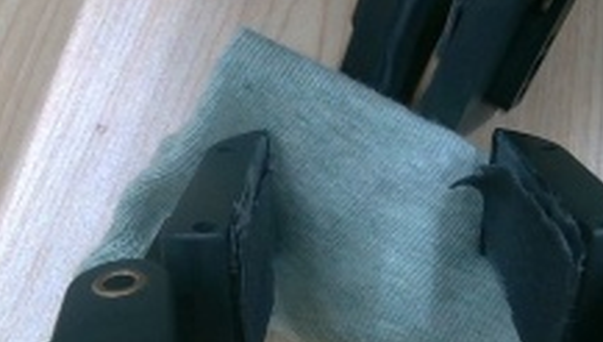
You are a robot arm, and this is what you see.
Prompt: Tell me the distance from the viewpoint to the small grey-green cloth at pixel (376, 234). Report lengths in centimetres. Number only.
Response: 10.2

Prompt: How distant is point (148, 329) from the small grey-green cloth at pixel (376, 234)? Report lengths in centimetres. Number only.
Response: 4.8

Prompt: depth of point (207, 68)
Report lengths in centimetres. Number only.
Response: 14.5

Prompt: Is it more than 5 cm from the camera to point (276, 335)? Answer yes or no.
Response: yes

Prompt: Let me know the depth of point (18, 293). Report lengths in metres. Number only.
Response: 0.127

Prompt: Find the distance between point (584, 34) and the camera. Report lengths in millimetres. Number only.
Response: 142

